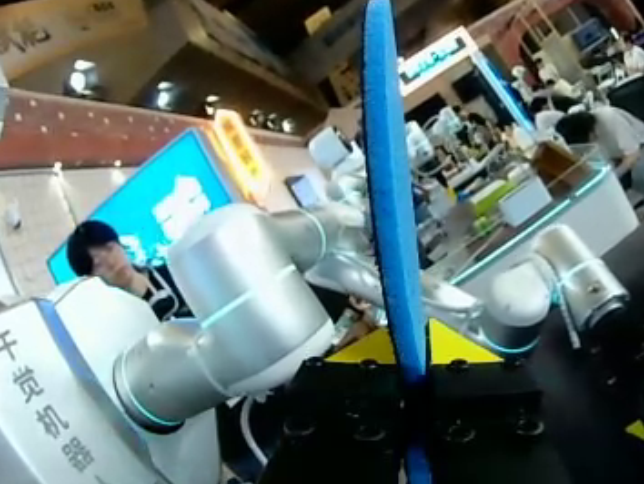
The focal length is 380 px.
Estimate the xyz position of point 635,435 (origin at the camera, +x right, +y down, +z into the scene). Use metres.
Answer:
(0.395, 0.296, 0.345)

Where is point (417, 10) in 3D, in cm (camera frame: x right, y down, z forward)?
(150.2, -400.7, 560.7)

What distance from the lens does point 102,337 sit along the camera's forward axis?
0.455 meters

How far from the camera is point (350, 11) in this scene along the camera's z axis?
19.787ft

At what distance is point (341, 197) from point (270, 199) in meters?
4.136

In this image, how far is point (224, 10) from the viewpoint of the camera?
5181mm

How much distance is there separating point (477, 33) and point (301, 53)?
10.745 feet

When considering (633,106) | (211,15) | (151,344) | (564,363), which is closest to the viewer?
(151,344)

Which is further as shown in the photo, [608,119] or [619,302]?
[608,119]

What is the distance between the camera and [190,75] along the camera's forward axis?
4.549 m

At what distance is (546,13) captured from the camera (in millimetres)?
4781

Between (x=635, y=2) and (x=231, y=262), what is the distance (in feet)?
22.453

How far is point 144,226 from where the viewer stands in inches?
58.49

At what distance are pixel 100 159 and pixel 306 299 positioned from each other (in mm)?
3505

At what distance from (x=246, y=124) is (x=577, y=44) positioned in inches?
224.89

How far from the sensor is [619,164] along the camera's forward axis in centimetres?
161.5

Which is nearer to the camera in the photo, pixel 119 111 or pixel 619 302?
pixel 619 302

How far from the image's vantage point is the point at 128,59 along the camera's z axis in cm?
366.7

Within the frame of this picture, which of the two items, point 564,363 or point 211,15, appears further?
point 211,15

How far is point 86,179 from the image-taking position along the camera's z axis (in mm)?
2874

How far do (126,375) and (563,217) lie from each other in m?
1.408

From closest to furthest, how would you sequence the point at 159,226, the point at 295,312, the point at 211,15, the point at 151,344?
the point at 295,312
the point at 151,344
the point at 159,226
the point at 211,15

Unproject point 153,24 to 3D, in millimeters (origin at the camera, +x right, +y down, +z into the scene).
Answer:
(-2381, -2627, 4087)
